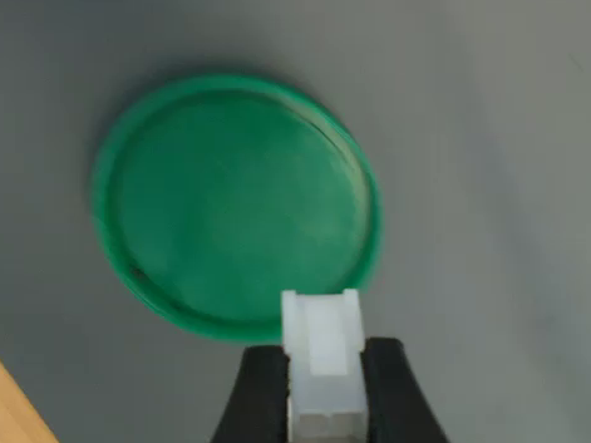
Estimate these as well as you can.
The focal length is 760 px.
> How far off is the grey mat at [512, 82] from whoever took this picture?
It's about 0.213 metres away.
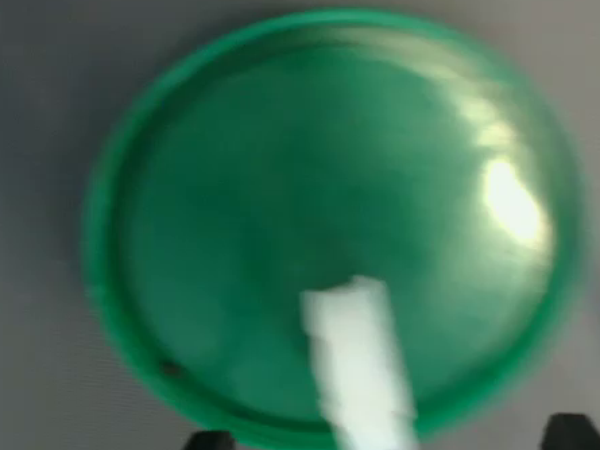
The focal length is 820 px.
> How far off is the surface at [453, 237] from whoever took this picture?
It's about 0.152 metres away.
